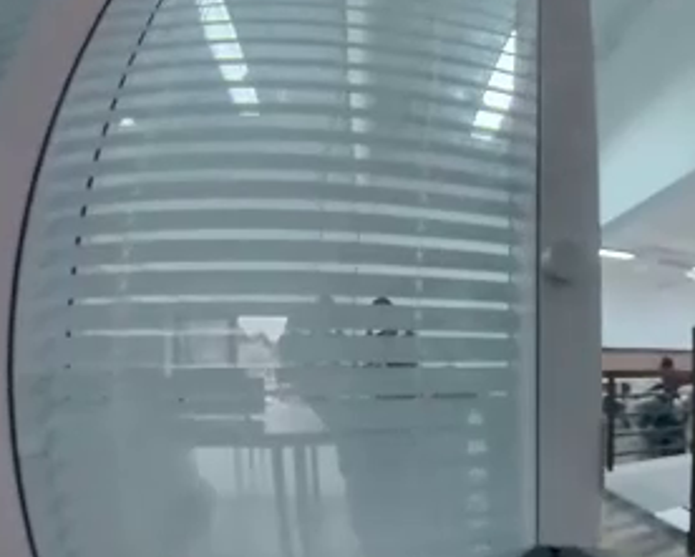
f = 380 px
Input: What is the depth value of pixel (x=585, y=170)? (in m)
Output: 0.242 m
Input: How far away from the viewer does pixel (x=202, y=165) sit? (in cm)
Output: 26.1 cm
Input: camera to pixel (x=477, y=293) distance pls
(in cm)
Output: 23.3 cm
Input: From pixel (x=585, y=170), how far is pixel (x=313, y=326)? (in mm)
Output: 217 mm
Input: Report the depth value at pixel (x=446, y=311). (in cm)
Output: 23.3 cm
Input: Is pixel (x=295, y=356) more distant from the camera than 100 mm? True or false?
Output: True
